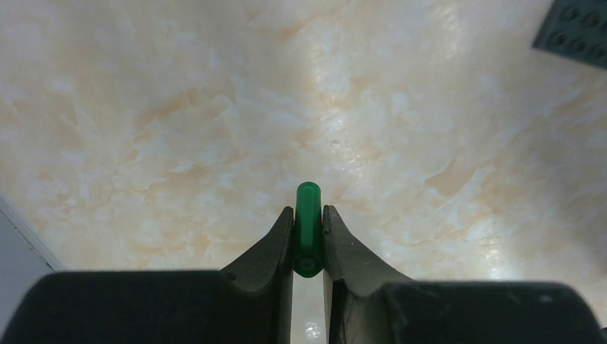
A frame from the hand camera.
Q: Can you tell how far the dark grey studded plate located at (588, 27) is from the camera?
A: 8.3in.
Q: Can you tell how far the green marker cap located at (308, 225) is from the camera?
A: 5.0in.
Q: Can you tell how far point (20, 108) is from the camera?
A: 9.0in.
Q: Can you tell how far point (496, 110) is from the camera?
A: 9.6in.
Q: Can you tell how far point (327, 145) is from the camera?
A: 9.8in.
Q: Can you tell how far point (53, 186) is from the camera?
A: 9.9in.
